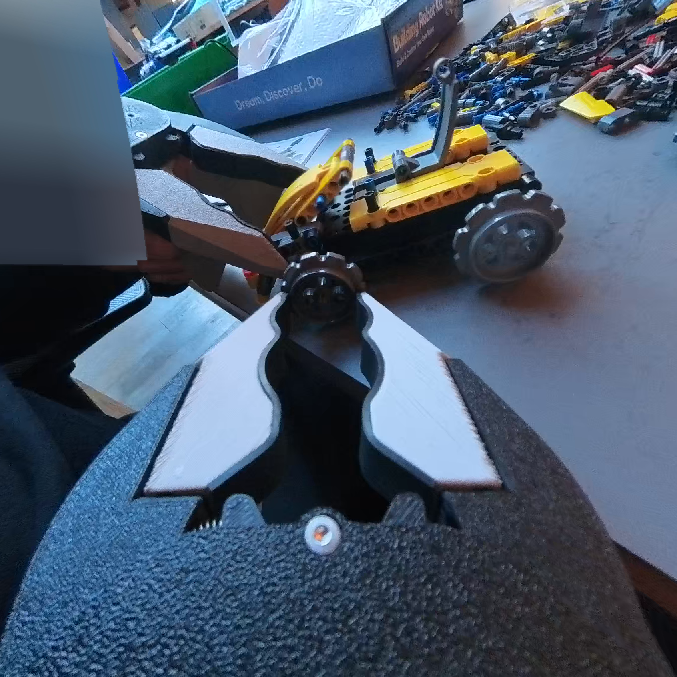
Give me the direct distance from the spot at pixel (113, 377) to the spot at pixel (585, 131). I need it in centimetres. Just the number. 173
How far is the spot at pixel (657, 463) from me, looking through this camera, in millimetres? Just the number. 92
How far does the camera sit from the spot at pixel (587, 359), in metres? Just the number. 0.11
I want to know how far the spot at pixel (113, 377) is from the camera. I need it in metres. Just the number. 1.43
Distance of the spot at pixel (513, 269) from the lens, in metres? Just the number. 0.14
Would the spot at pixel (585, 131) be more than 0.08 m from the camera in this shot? Yes
